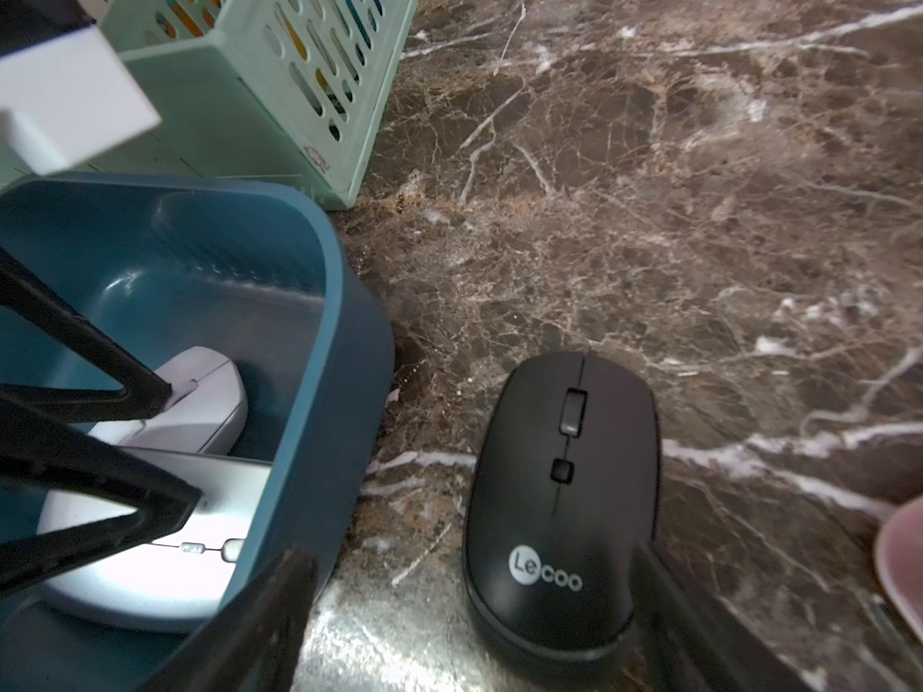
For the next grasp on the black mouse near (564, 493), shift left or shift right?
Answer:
right
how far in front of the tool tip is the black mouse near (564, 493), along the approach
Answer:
roughly 2.3 centimeters
